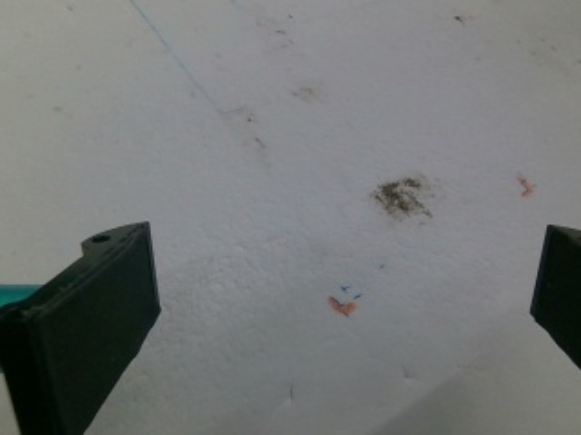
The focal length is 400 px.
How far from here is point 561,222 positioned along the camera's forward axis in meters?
0.16

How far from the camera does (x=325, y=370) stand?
0.12 metres

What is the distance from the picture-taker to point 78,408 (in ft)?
0.21

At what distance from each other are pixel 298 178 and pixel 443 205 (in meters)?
0.06

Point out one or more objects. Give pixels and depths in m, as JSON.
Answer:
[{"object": "grey-green stain", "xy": [402, 198], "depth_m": 0.161}]

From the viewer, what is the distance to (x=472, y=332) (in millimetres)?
129

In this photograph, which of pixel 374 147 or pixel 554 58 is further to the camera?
pixel 554 58

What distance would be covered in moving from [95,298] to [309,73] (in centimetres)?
16.9

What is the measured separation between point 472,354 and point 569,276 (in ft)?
0.18

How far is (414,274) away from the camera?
0.462 feet

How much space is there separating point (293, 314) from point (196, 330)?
31 millimetres

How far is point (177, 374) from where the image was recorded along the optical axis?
119mm

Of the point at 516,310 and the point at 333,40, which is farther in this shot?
the point at 333,40

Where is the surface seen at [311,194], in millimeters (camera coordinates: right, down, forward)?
(9, -9, 160)

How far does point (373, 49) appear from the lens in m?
0.22

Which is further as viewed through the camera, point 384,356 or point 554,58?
point 554,58

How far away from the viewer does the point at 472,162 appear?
6.87 inches

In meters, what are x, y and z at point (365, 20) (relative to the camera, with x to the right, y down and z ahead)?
(0.047, -0.122, 0.241)
